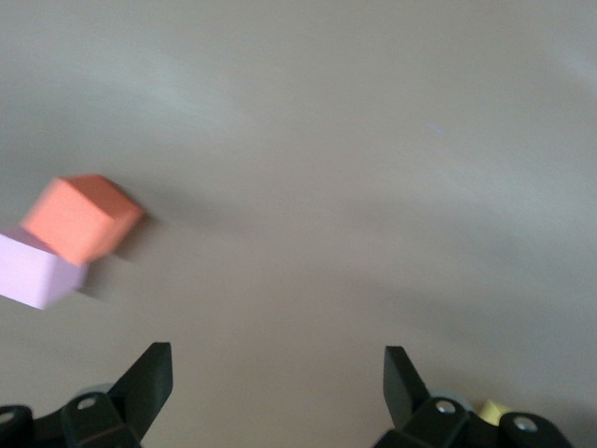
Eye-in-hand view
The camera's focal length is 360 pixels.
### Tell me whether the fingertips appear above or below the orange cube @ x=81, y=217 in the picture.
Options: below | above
below

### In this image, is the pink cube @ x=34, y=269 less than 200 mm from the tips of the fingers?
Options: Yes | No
No

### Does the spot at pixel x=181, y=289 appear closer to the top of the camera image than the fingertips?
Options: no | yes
yes

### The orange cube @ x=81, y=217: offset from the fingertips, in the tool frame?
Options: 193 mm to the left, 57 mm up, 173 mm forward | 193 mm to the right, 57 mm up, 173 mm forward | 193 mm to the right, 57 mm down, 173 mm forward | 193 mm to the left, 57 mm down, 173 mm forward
193 mm to the left, 57 mm up, 173 mm forward

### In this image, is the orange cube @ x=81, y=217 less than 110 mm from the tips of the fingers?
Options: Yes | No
No

